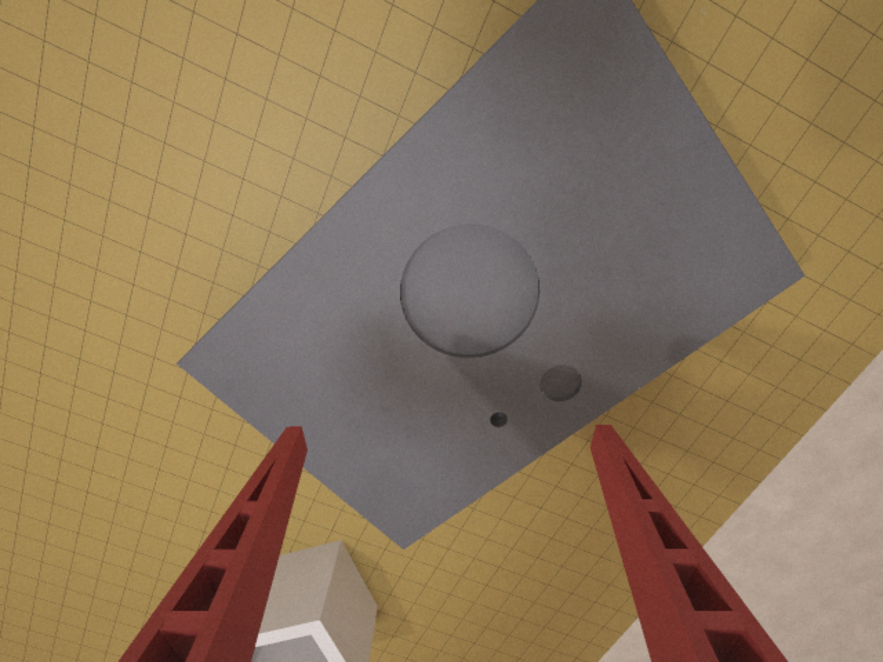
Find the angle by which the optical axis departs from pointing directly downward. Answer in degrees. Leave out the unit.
22
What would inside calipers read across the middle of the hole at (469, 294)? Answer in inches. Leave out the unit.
2
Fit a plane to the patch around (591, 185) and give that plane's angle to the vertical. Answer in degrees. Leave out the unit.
90
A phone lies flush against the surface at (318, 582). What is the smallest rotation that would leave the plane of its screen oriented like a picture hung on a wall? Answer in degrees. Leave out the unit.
0
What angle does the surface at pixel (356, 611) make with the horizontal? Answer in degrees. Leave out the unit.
90
